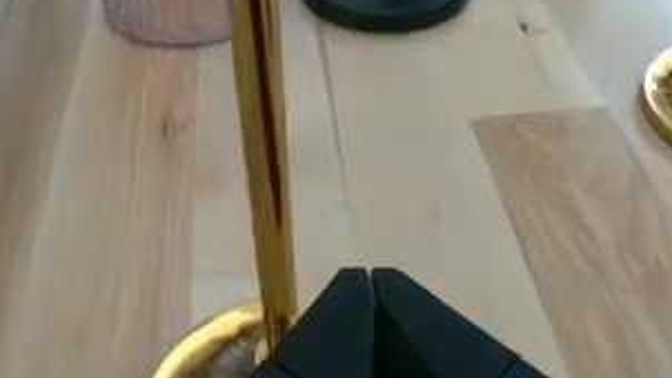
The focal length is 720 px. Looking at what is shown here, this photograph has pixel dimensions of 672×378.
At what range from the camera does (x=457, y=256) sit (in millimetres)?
200

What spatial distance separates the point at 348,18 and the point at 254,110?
193 millimetres

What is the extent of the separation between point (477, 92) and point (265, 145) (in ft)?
0.547

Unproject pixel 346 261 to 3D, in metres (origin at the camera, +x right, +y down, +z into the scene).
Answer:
(0.003, 0.020, 0.198)

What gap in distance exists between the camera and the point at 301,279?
19.5 centimetres

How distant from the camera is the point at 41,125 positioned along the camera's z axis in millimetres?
240

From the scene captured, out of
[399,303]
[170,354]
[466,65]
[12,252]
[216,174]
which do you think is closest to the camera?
[399,303]

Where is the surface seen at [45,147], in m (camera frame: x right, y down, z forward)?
(-0.095, -0.013, 0.231)

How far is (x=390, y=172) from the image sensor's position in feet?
0.732

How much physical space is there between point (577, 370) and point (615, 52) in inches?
5.43

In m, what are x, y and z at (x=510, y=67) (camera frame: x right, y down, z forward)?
(0.062, -0.043, 0.260)

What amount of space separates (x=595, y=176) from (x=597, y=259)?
0.108 feet

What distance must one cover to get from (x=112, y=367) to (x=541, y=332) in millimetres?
107

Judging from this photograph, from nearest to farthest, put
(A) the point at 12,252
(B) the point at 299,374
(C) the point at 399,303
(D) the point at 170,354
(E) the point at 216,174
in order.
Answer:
(B) the point at 299,374, (C) the point at 399,303, (D) the point at 170,354, (A) the point at 12,252, (E) the point at 216,174

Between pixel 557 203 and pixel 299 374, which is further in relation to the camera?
pixel 557 203

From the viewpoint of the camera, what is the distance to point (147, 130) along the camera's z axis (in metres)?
0.238

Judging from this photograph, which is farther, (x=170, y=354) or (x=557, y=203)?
(x=557, y=203)

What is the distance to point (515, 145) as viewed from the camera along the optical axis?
23.1 cm

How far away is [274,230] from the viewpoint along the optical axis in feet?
0.354

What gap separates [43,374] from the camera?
173mm

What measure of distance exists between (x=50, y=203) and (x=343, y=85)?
4.15 inches

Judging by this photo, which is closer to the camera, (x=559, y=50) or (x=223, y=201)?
(x=223, y=201)

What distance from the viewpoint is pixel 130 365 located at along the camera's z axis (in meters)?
0.176
